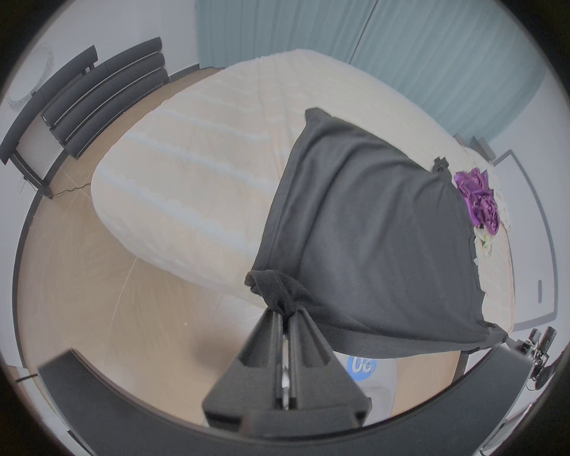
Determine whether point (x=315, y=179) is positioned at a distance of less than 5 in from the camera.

Nope.

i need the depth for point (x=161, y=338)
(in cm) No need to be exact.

~40 cm.

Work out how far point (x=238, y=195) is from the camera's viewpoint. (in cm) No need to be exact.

~18 cm.

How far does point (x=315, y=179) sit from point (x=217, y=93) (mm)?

~299 mm.

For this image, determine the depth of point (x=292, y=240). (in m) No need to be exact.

~0.17 m.

